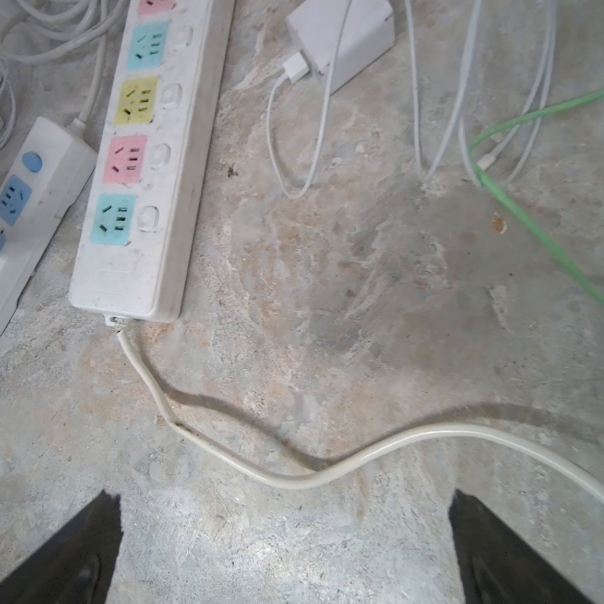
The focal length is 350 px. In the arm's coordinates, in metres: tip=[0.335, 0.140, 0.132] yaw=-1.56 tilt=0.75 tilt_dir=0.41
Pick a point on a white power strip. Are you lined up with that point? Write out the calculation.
White power strip: pixel (132, 261)
Where the gripper would land if lowered straight down: (349, 452)
Offset right in the picture ≈ -0.136 m
Offset up in the picture ≈ 0.113 m
Picture right, in the arm's axes = (cos(yaw), sin(yaw)) = (cos(-1.56), sin(-1.56)) = (0.011, -1.000)
Picture up, in the arm's axes = (-sin(yaw), cos(yaw)) = (1.000, 0.011)
Move = offset right × picture right + offset up × picture up = -0.136 × (0.011, -1.000) + 0.113 × (1.000, 0.011) = (0.112, 0.137) m
New position = tip + move = (0.335, 0.140) + (0.112, 0.137) = (0.447, 0.277) m
Length of the move = √(0.112² + 0.137²) = 0.177 m
Lined up (within 0.02 m)? 0.177 ≥ 0.02, so no
